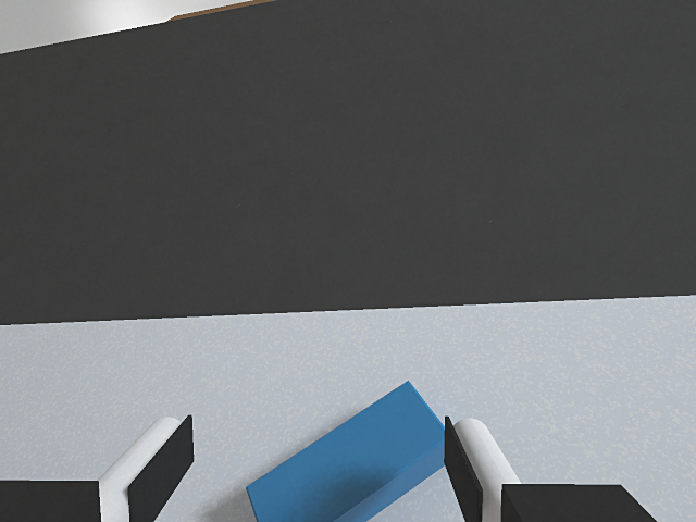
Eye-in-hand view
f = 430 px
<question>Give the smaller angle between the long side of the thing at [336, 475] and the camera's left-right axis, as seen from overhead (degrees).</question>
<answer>28</answer>
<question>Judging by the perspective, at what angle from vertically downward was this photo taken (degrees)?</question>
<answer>48</answer>
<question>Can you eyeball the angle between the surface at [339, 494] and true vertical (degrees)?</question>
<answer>90</answer>
